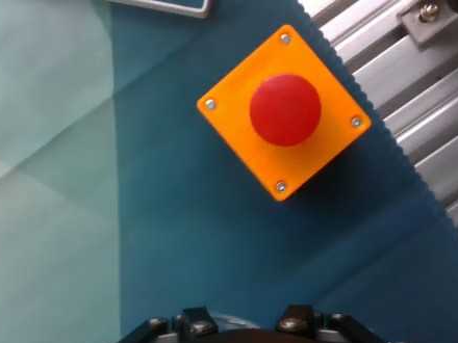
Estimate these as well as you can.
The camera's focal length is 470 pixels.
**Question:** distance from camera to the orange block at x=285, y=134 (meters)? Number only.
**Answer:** 0.255

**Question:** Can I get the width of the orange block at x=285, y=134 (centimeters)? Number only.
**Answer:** 7.2

